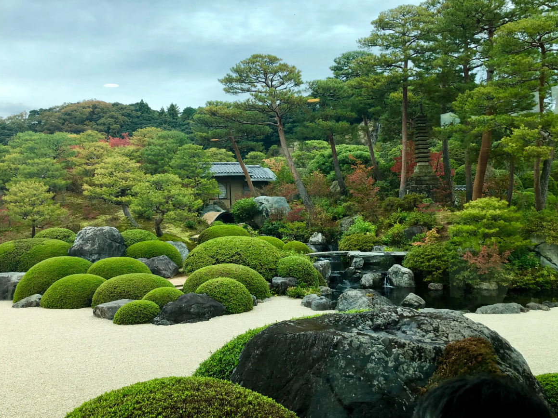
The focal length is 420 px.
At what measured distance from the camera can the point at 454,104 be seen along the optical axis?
45.2 feet

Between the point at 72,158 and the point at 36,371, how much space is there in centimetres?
2032

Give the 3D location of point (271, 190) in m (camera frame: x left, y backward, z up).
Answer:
(0.43, -25.39, 1.12)

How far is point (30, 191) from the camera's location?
16.8 m

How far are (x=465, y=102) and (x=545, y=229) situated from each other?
481 cm

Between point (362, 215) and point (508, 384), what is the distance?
16.3m

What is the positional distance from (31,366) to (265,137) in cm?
3378

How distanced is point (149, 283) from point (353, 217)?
39.9 feet

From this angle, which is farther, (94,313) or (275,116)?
(275,116)

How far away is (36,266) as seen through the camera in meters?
9.72

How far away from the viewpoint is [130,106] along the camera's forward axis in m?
42.8

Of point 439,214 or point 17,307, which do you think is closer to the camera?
point 17,307

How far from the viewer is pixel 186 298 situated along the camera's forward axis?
711cm

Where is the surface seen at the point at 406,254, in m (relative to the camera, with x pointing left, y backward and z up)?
(-4.06, -13.34, -1.46)

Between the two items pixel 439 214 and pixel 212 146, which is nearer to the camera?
pixel 439 214

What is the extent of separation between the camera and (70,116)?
39446 mm

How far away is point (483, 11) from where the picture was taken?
14.4m

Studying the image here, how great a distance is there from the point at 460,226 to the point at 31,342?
1016cm

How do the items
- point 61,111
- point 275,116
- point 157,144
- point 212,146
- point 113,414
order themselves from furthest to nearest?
point 61,111 > point 212,146 > point 157,144 > point 275,116 > point 113,414

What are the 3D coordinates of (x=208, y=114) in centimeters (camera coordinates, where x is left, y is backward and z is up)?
(351, -2105, 473)

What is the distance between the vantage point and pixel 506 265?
1128 cm

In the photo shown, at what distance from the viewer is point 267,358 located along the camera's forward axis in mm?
2948

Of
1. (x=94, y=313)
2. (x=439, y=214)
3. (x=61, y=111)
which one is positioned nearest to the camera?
(x=94, y=313)
